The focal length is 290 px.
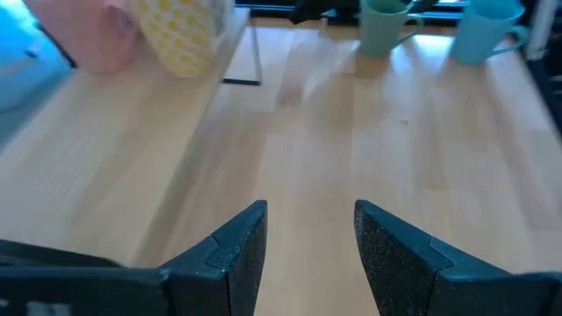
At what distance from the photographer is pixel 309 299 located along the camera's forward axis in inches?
13.31

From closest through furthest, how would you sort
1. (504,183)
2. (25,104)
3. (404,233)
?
(404,233) < (504,183) < (25,104)

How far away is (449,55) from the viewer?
58.6 cm

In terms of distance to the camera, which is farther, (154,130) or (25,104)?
(25,104)

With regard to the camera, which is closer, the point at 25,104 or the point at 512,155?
the point at 512,155

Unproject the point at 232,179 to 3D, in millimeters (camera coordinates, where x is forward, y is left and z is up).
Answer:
(439, 79, -29)

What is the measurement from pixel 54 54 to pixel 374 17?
2.381m

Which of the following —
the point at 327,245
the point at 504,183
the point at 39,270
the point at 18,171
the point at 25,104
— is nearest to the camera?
the point at 39,270

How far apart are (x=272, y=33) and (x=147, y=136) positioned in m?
0.466

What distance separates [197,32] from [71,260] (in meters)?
0.252

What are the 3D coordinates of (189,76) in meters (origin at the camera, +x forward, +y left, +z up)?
(0.354, 0.118, 0.105)

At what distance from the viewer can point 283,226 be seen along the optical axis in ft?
1.285

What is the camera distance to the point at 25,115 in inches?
66.01

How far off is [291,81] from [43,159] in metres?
0.410

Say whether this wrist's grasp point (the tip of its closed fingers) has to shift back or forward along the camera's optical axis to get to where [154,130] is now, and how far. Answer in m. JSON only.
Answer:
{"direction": "forward", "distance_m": 0.196}

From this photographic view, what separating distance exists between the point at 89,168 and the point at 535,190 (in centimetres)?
57.0

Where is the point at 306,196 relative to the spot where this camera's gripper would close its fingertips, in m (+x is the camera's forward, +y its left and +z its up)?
(0.307, -0.022, -0.032)

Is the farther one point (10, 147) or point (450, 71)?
point (450, 71)

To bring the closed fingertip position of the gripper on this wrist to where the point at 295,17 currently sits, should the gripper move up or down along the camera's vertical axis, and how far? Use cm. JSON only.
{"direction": "up", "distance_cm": 16.7}

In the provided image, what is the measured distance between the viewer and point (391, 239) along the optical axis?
0.076 metres

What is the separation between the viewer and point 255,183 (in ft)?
1.419

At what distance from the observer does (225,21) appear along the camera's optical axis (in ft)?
1.296

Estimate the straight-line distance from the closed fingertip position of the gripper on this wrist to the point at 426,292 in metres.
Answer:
0.053

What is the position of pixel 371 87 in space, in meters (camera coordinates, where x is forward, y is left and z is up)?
(0.542, -0.168, 0.141)

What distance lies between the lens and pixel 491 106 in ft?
1.639

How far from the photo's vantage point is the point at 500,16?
0.518 m

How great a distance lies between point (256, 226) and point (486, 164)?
474 millimetres
